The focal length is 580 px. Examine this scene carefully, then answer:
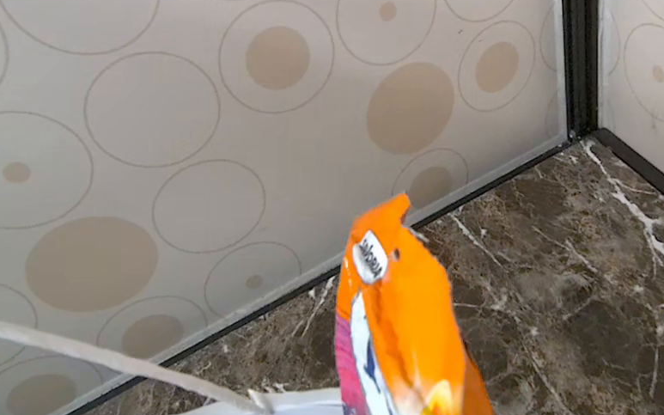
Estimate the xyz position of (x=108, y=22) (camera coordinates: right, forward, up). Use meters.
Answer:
(-0.167, 0.484, 0.137)

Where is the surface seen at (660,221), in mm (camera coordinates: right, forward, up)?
(333, 533, -14)

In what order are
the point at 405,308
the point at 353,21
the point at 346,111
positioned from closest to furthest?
the point at 405,308
the point at 353,21
the point at 346,111

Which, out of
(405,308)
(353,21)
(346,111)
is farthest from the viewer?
(346,111)

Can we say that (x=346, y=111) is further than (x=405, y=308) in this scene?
Yes

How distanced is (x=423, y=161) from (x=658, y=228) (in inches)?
10.48

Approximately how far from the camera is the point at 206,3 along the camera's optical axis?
1.626 ft

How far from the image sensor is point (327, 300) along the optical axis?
611 millimetres

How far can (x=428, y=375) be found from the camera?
11.0 centimetres

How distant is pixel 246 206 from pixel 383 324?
50.7 centimetres

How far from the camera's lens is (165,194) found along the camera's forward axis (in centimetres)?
58.5

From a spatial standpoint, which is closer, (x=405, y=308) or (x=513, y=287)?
(x=405, y=308)

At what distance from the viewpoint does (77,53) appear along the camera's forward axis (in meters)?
0.490

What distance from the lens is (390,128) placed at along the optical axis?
2.051ft

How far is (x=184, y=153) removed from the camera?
0.567 meters

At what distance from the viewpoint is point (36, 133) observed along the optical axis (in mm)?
519

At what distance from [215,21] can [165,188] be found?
6.27 inches

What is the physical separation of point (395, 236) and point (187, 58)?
16.58 inches

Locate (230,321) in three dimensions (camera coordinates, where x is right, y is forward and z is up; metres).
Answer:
(-0.103, 0.693, -0.116)

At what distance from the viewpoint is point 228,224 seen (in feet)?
2.056

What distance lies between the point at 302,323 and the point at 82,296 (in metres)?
0.207

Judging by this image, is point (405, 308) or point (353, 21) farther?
point (353, 21)

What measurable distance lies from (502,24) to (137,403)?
1.649ft
